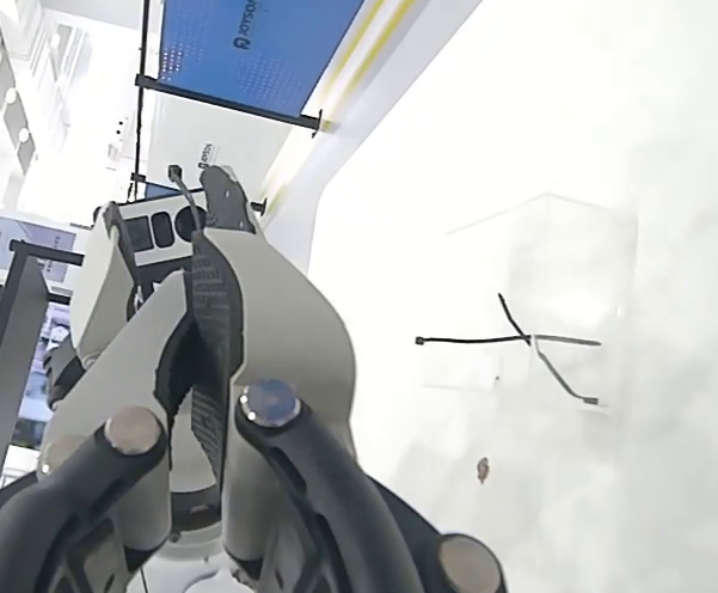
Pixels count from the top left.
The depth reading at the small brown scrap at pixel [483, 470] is 0.37 m.
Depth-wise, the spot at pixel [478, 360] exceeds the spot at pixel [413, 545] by 0.32 m.
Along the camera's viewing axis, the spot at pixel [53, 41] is 4.85 m out.
